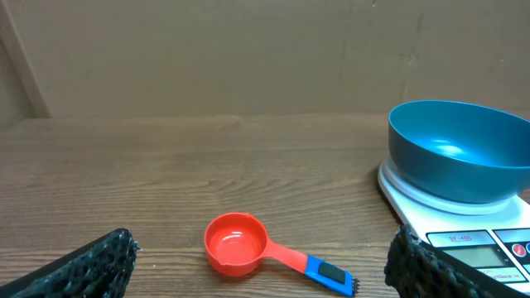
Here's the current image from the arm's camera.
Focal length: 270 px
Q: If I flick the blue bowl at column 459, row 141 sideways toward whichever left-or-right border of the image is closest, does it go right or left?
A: Right
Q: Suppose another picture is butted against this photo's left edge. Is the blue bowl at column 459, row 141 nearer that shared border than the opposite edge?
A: No
